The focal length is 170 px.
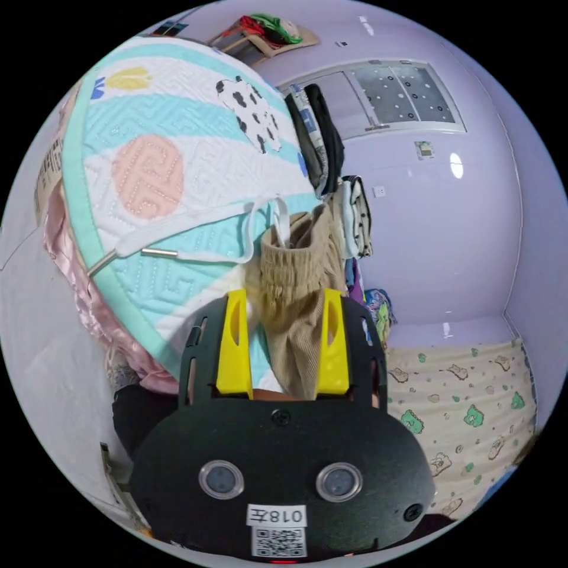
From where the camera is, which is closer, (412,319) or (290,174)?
(290,174)

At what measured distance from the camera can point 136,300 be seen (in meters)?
0.10

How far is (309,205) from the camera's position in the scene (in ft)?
1.46

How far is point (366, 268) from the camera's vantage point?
1.82 m

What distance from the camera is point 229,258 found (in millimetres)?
163

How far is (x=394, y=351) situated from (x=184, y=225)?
7.418ft

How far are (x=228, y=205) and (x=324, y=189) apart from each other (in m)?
0.48

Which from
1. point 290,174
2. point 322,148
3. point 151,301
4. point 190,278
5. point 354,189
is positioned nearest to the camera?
point 151,301

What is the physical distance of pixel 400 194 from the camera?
4.175 feet

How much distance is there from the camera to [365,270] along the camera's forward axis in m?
1.84

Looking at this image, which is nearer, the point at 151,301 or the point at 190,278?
the point at 151,301

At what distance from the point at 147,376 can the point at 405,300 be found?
2.44 meters

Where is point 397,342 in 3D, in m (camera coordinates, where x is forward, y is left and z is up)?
(1.791, -1.449, -0.701)

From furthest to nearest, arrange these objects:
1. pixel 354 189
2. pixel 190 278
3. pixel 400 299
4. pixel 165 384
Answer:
pixel 400 299 → pixel 354 189 → pixel 165 384 → pixel 190 278

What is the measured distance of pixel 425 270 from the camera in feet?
5.09

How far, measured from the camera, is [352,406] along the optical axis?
49 mm

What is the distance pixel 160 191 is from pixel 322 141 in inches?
20.89

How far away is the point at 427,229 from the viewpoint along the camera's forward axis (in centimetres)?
132.2

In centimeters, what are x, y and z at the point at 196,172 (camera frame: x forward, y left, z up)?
(12.7, 8.9, 11.5)

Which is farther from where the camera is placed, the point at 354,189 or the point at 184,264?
the point at 354,189

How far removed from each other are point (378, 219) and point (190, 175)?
184.5 centimetres

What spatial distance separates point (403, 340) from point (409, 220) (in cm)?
146.8

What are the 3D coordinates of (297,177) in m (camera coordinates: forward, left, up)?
(0.375, -0.032, 0.287)
